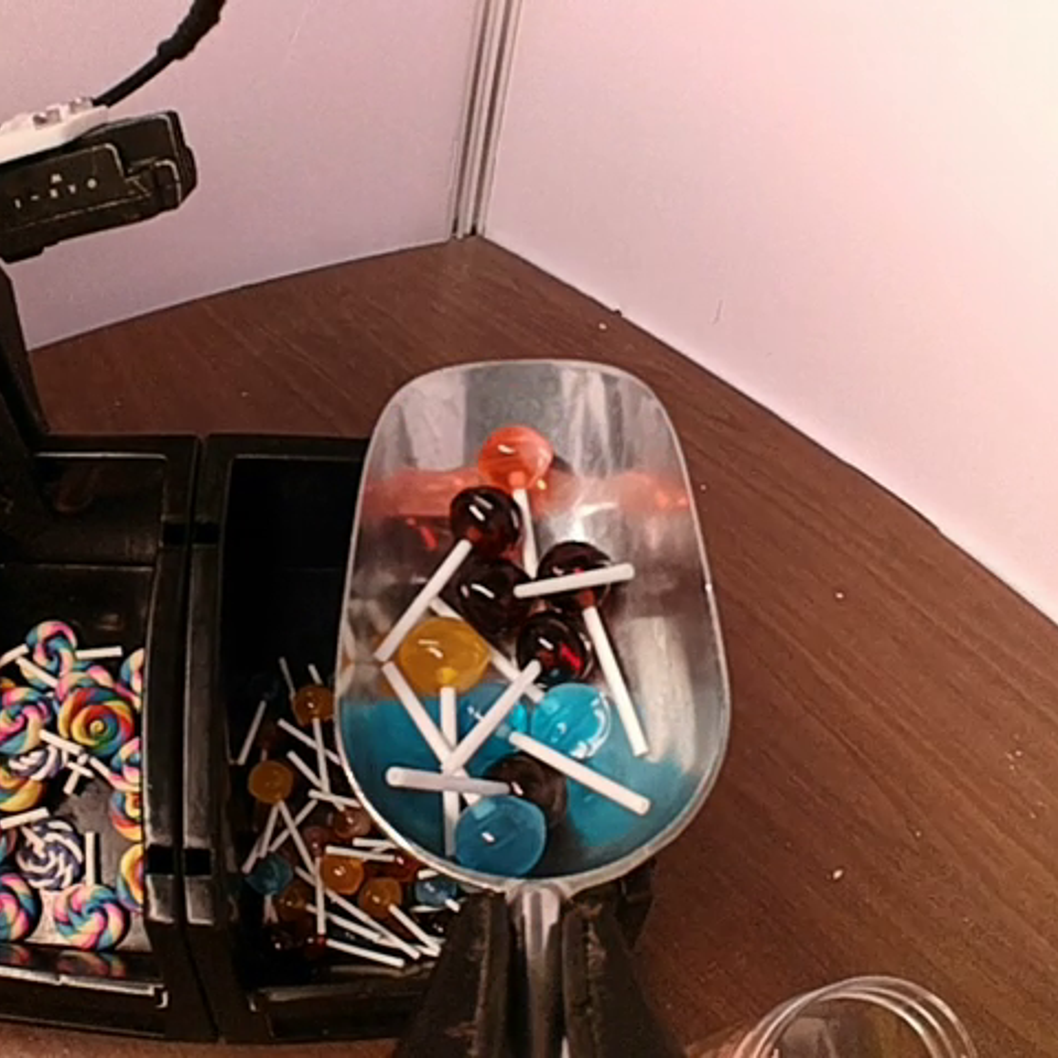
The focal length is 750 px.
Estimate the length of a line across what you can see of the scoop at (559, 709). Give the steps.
Physical size ~ 5.5 cm
Edges: (338, 709), (728, 709)
Size in the image = 728 - 338 = 390 px
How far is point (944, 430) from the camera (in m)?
0.48
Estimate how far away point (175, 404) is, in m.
0.44
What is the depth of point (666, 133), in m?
0.56
